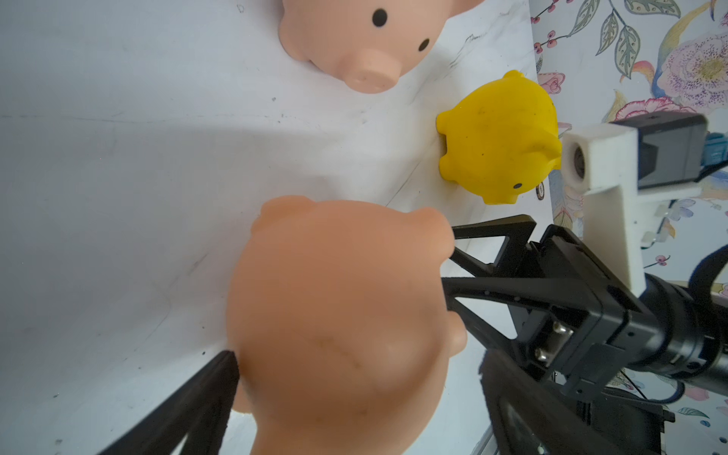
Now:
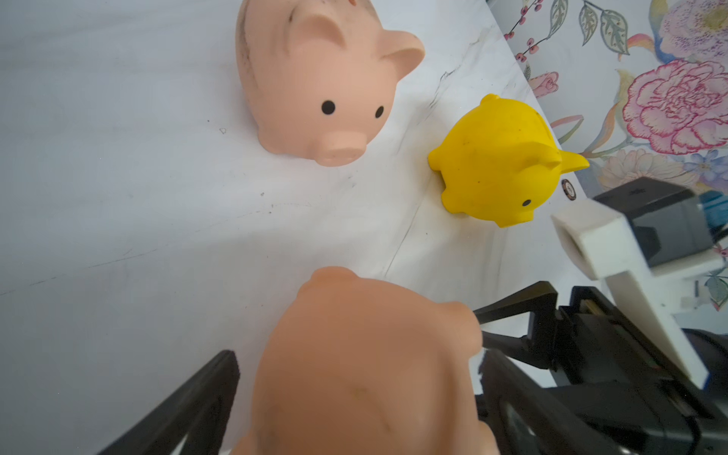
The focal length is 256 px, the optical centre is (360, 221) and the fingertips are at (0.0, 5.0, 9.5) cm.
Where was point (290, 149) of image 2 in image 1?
[317, 56]
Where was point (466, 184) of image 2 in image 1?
[468, 154]
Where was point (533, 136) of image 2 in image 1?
[544, 124]
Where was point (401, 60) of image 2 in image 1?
out of view
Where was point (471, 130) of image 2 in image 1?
[489, 101]
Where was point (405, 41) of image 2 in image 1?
out of view
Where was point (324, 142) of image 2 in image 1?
[361, 59]
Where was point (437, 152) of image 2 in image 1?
[447, 115]
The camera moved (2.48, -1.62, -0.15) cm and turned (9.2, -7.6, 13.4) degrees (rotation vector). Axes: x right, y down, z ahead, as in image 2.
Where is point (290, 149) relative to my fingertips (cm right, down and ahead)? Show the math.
Same point in image 1: (317, 56)
Lens distortion: small, but non-square pixels can throw off triangulation
Estimated depth ≈ 17.0 cm
Right of the camera ≈ -4.7 cm
Down from the camera ≈ -4.5 cm
Offset = (right, down, depth) - fingertips = (-4.7, -4.5, 17.0) - (0.0, 5.0, 9.5) = (-4.7, -9.5, 7.5) cm
Between the fingers? no
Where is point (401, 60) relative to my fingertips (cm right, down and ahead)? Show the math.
Same point in image 1: out of view, so can't triangulate
Estimated depth ≈ 14.9 cm
Right of the camera ≈ 2.4 cm
Down from the camera ≈ -8.9 cm
Offset = (right, down, depth) - fingertips = (2.4, -8.9, 14.9) - (0.0, 5.0, 9.5) = (2.4, -13.9, 5.4) cm
Between the fingers? no
